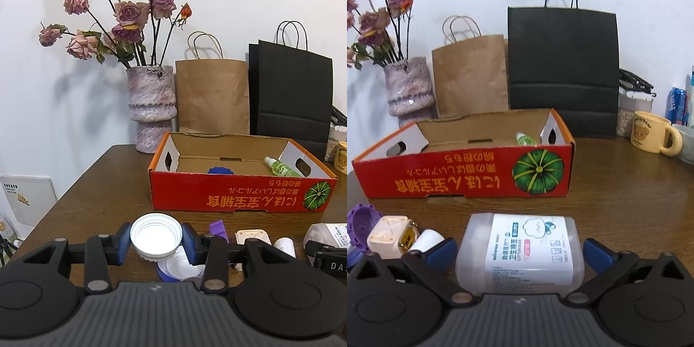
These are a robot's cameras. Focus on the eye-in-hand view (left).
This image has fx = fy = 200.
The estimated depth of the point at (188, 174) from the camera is 0.284 metres.
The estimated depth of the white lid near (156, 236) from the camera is 0.136 metres.
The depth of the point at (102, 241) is 0.100 metres.
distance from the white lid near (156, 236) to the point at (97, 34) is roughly 0.535 metres
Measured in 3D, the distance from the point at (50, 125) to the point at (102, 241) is 0.749 metres.
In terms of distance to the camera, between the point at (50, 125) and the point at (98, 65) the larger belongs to the point at (50, 125).
